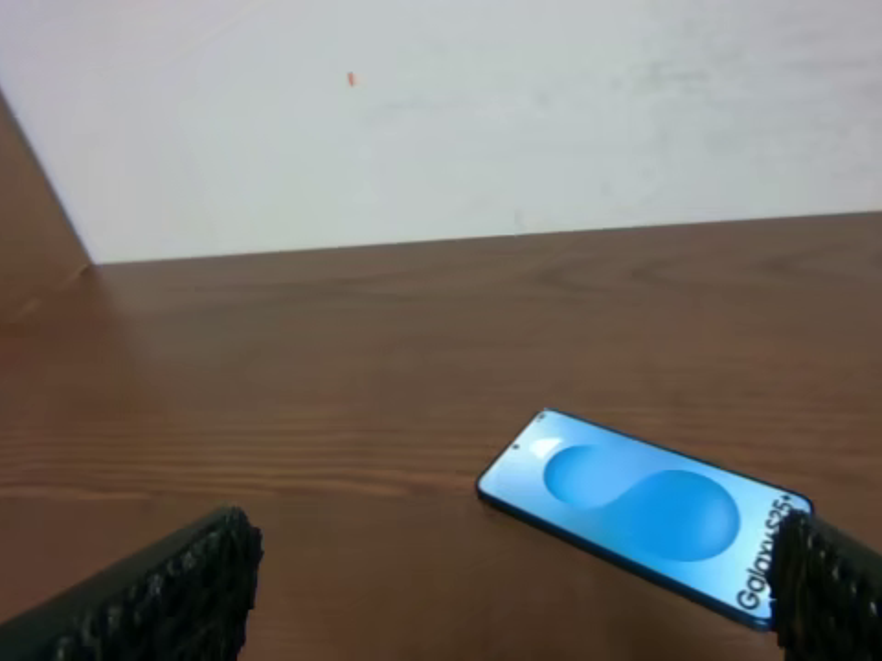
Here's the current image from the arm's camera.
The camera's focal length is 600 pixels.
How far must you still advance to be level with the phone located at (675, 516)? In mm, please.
149 mm ahead.
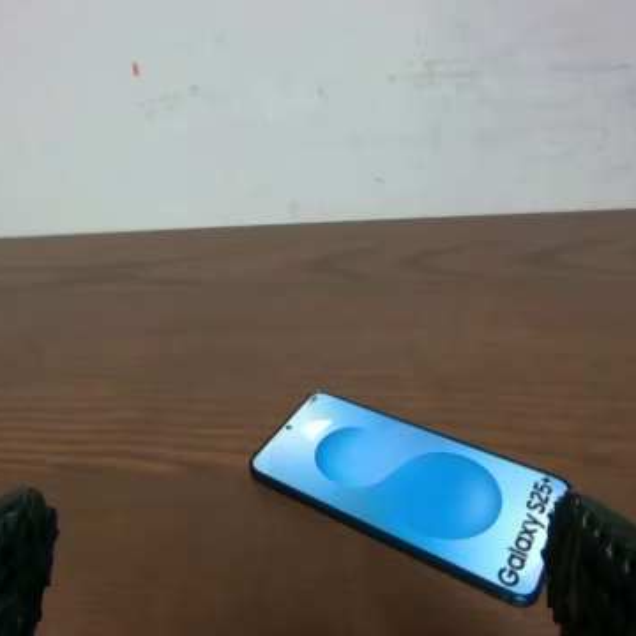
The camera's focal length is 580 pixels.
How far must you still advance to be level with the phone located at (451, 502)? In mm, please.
146 mm ahead.
